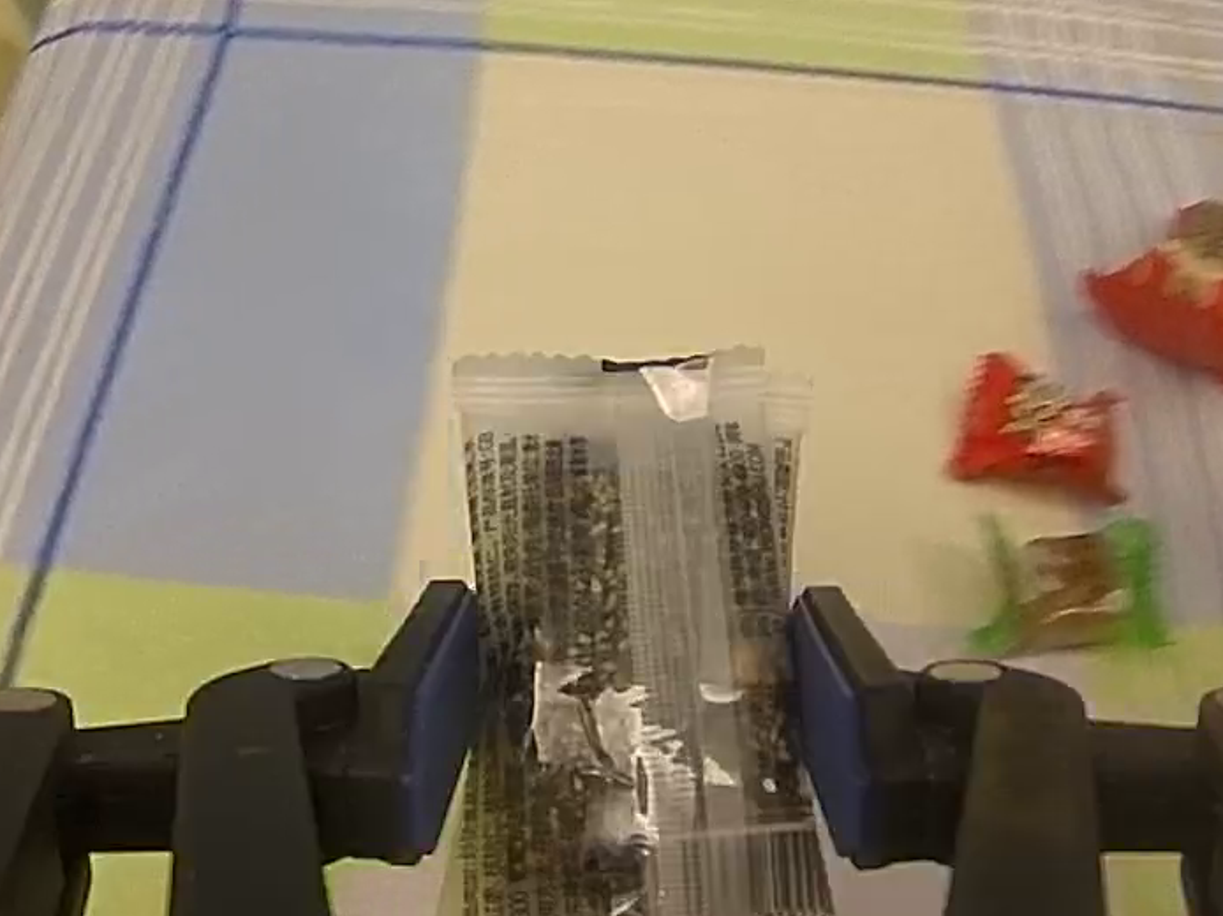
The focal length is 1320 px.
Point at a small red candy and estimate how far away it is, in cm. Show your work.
Location: (1021, 430)
Edges: (962, 414), (1112, 437)
Apparent size = √((1112 - 962)² + (437 - 414)²) = 152 px
Physical size ≈ 3.5 cm
Distance from the camera = focal length · physical size / apparent size = 1320 · 3.5 / 152 = 30.4 cm
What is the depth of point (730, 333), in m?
0.31
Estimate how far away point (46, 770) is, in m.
0.08
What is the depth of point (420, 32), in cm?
37.3
